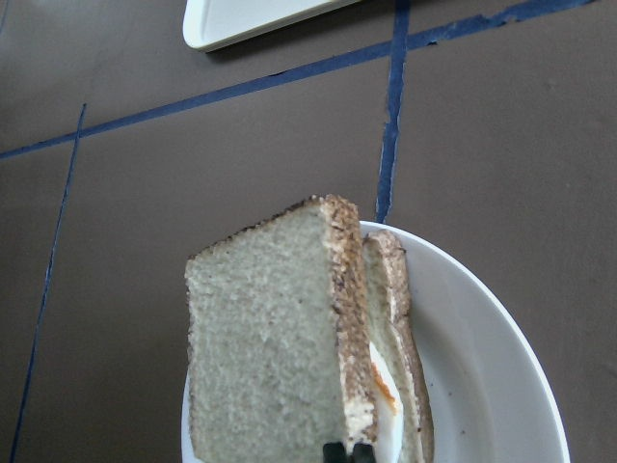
deeper of the spot at <21, 347> and the spot at <395, 292>:
the spot at <21, 347>
depth reading for the spot at <261, 99>:
33.2 centimeters
the spot at <584, 215> range from camera:
19.0 centimeters
viewer distance to the spot at <151, 100>:
42.9 centimeters
the spot at <475, 137> z distance from camera:
22.6 centimeters
camera range to the spot at <515, 224>:
20.6 centimeters
